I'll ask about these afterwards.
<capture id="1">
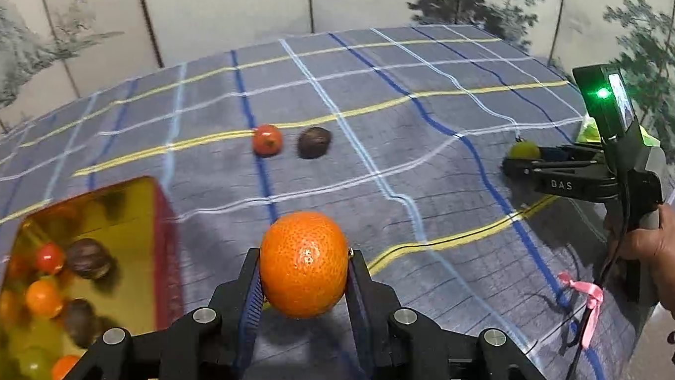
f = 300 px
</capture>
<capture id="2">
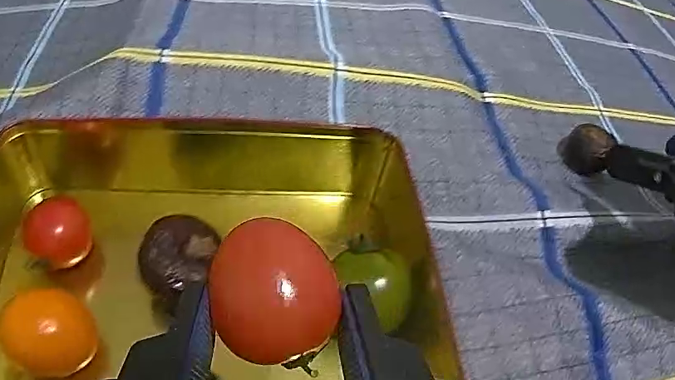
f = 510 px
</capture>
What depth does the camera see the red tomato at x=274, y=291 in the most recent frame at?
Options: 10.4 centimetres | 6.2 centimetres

10.4 centimetres

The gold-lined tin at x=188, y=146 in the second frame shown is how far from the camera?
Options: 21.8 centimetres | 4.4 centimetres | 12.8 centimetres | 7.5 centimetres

21.8 centimetres

